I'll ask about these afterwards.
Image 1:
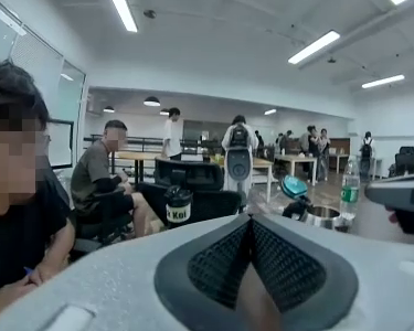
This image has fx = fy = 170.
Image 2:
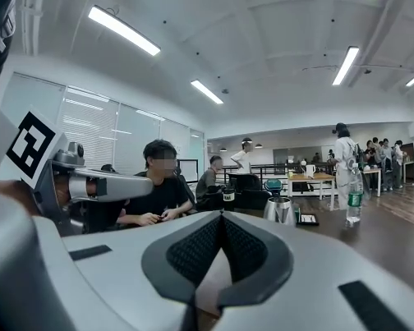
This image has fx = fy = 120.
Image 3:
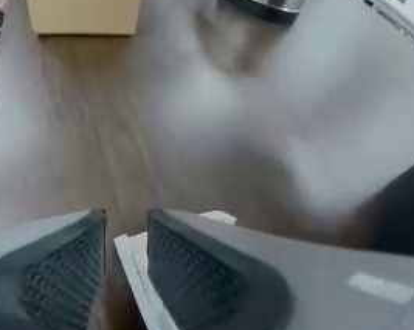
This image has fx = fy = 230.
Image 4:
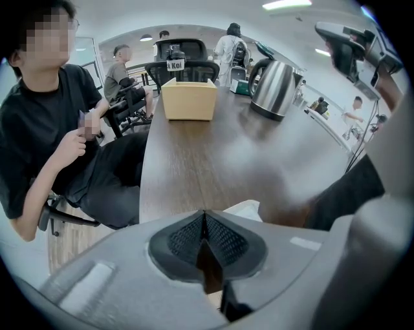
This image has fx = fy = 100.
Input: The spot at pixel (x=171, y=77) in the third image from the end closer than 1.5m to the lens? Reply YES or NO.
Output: NO
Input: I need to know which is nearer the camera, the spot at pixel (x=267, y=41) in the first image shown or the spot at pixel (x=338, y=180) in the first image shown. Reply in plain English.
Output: Looks like the spot at pixel (x=267, y=41) in the first image shown.
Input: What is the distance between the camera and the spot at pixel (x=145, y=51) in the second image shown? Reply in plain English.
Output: The spot at pixel (x=145, y=51) in the second image shown sits about 2.1m away.
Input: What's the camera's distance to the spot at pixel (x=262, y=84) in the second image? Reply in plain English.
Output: 3.2m from the camera.
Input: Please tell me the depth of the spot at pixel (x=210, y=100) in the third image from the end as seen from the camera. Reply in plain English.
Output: It's roughly 4.3m from the lens.
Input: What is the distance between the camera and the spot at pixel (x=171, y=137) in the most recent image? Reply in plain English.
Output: Roughly 0.2m from the viewpoint.
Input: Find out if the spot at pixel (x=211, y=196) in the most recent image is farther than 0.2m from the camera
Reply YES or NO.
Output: NO
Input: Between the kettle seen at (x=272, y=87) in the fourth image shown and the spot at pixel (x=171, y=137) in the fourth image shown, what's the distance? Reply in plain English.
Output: 0.4m or so.
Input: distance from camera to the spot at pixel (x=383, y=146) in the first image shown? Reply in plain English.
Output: It's roughly 3.5m from the lens.
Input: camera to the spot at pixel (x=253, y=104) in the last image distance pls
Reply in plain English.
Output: Somewhere near 0.3m.
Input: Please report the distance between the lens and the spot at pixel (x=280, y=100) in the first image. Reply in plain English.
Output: Around 3.9m.
